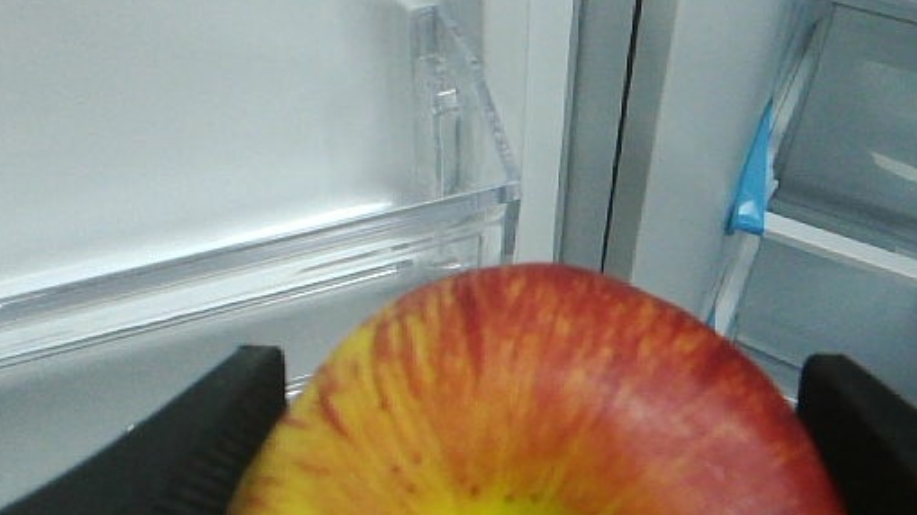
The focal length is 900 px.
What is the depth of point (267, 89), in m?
0.270
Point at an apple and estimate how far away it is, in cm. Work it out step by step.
Pixel: (541, 483)
Edges: (256, 459), (818, 459)
Size in the image = 818 - 256 = 562 px
Physical size: about 5.9 cm
Distance from the camera = focal length * physical size / size in the image = 900 * 5.9 / 562 = 9.4 cm
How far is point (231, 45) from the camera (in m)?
0.257
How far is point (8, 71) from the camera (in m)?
0.235
